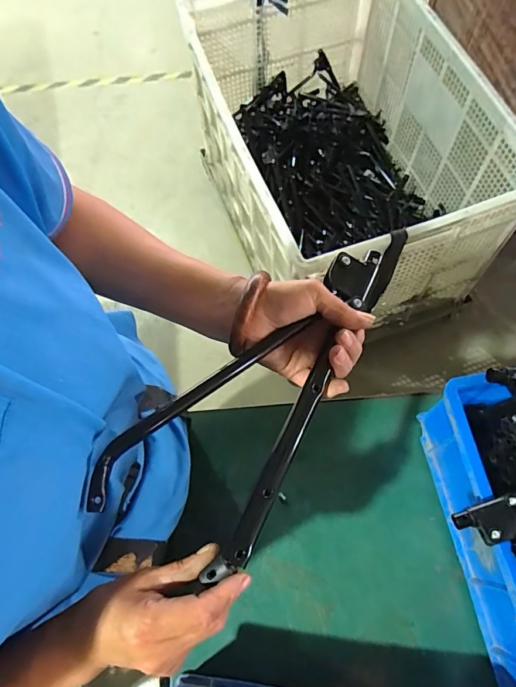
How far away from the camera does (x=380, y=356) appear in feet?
5.22

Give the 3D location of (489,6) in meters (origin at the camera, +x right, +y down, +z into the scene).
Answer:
(0.671, -0.952, 1.370)

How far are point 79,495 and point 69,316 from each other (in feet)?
0.41

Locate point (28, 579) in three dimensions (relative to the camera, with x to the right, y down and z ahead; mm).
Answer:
(-141, 146, 240)

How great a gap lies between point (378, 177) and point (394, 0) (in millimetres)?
512

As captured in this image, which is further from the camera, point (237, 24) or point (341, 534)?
point (237, 24)

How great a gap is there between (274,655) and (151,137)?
91.86 inches

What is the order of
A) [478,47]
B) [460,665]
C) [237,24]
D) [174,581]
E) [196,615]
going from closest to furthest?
[196,615], [174,581], [460,665], [478,47], [237,24]

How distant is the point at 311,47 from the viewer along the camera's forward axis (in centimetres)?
175.7

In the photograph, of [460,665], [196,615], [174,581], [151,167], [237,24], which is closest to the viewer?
[196,615]

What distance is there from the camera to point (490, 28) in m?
1.37

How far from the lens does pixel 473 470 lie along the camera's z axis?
1.637 feet

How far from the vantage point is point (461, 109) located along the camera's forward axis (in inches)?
52.13

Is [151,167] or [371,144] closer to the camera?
[371,144]

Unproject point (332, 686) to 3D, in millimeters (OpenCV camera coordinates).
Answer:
(101, 464, 500)

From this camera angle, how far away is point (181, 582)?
28.6cm

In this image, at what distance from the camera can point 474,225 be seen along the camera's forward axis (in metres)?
1.11

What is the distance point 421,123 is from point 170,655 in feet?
5.70

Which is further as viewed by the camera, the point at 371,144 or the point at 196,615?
the point at 371,144

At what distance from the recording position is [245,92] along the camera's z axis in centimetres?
177.6

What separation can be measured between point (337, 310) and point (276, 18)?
1.67 metres

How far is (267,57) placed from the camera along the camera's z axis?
68.60 inches

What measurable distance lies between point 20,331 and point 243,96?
180.1cm
